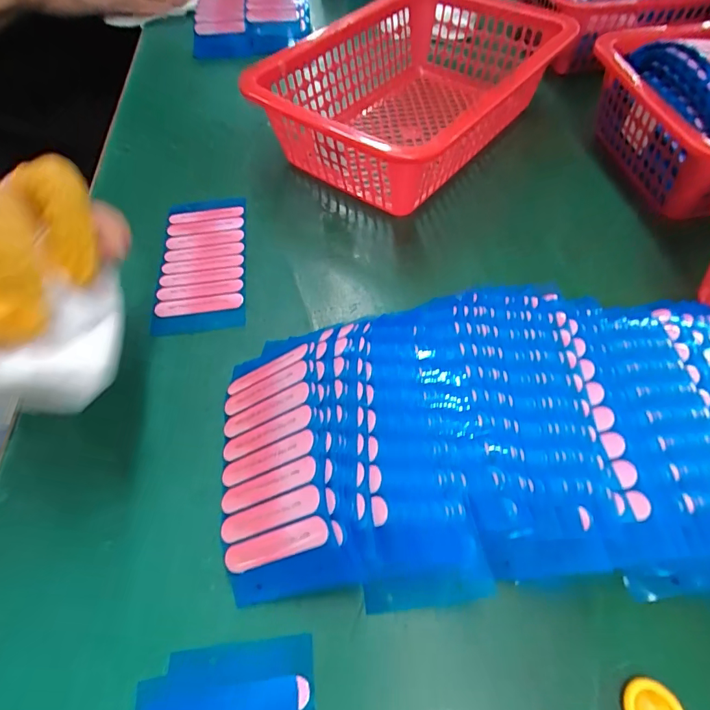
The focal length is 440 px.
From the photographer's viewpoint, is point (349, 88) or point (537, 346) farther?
point (349, 88)

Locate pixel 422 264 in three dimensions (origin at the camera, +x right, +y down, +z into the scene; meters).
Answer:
(0.044, -0.058, 0.280)

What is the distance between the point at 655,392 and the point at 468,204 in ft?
0.583

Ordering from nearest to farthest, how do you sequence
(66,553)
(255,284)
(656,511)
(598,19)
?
(656,511)
(66,553)
(255,284)
(598,19)

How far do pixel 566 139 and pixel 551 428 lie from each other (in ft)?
0.937

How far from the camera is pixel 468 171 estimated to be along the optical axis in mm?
323

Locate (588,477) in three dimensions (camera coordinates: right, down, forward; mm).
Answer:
(91, 48, 169)

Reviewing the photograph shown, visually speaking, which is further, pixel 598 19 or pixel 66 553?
pixel 598 19

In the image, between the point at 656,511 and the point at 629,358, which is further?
the point at 629,358

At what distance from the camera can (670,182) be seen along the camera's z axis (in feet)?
0.886

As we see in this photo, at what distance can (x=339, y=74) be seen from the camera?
0.339m

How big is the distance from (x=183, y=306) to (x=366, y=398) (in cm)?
14.0

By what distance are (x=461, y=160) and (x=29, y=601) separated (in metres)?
0.350

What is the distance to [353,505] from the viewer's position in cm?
16.6

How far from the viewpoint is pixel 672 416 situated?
18.1 cm

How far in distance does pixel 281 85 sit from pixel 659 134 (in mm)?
260

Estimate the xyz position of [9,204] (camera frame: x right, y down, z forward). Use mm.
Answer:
(-121, -53, 156)

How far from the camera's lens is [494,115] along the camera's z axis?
314 millimetres

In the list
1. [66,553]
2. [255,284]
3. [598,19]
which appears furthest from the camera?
[598,19]

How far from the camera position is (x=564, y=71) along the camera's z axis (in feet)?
1.311

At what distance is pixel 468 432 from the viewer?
6.93 inches

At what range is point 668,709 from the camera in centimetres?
15.3

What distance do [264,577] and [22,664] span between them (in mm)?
96
